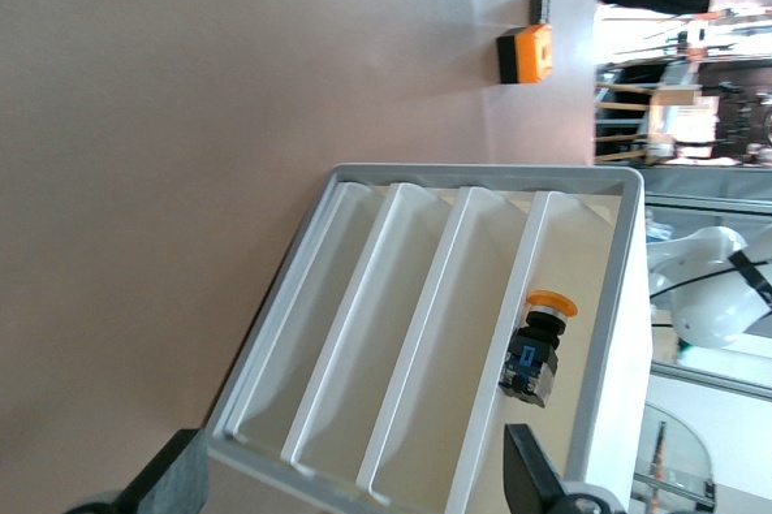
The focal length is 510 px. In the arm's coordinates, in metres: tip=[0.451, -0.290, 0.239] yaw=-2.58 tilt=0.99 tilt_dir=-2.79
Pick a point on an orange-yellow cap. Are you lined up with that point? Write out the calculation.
Orange-yellow cap: at (552, 303)
Where the gripper would land if lowered vertically: (29, 299)
Gap right in the image ≈ 0.243 m
Gap up in the image ≈ -0.036 m
Image right, in the arm's axes = (cos(yaw), sin(yaw)) = (cos(-2.58), sin(-2.58)) = (-0.846, -0.533)
Image up, in the arm's axes = (-sin(yaw), cos(yaw)) = (0.533, -0.846)
Move = gap right × image right + gap up × image up = 0.243 × (-0.846, -0.533) + (-0.036) × (0.533, -0.846) = (-0.225, -0.099) m
Goal = tip + move = (0.451, -0.290) + (-0.225, -0.099) = (0.226, -0.389) m
Distance to move = √((-0.225)² + (-0.099)²) = 0.246 m
Lined up (within 0.02 m)? 0.246 ≥ 0.02, so no
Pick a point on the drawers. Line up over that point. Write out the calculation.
Drawers: at (353, 489)
Where the gripper would land if lowered vertically: (29, 299)
Gap right in the image ≈ 0.112 m
Gap up in the image ≈ -0.147 m
Image right, in the arm's axes = (cos(yaw), sin(yaw)) = (cos(-2.58), sin(-2.58)) = (-0.846, -0.533)
Image up, in the arm's axes = (-sin(yaw), cos(yaw)) = (0.533, -0.846)
Move = gap right × image right + gap up × image up = 0.112 × (-0.846, -0.533) + (-0.147) × (0.533, -0.846) = (-0.173, 0.065) m
Goal = tip + move = (0.451, -0.290) + (-0.173, 0.065) = (0.278, -0.225) m
Distance to move = √((-0.173)² + 0.065²) = 0.185 m
Lined up before moving (within 0.02 m)? 0.185 ≥ 0.02, so no
